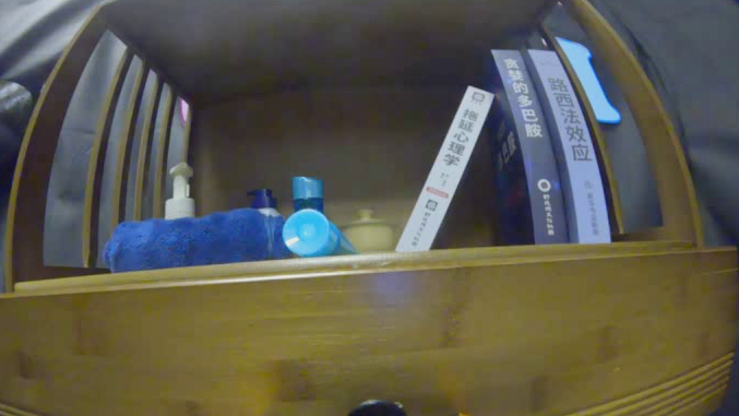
**Question:** Checking: how far is the folded blue towel at pixel [193, 240] from the white pump bottle at pixel [180, 192]? Answer in inches.
**Answer:** It's about 8.7 in.

**Question:** Checking: how far is point [459, 205] from the small beige jar at pixel [368, 230]? Answer in inches.
**Answer:** It's about 7.5 in.

**Question:** Checking: how far is point [657, 252] from point [197, 348]? Answer in inches.
**Answer:** It's about 11.2 in.

**Question:** Checking: how far is point [512, 178] from point [88, 217]? Answer in inches.
**Answer:** It's about 18.2 in.

**Question:** Checking: how far is point [178, 181] from point [253, 238]? Answer in inches.
**Answer:** It's about 9.4 in.

**Question:** What is the distance between the camera and point [197, 348]? Answer in inches.
**Answer:** Point [197, 348] sits about 5.7 in away.

**Question:** Is the folded blue towel at pixel [193, 240] out past 6 in from the camera?
**Answer:** Yep

**Question:** Need depth of the small beige jar at pixel [368, 230] from the camera. Answer in inches.
**Answer:** Looks like 17.6 in.

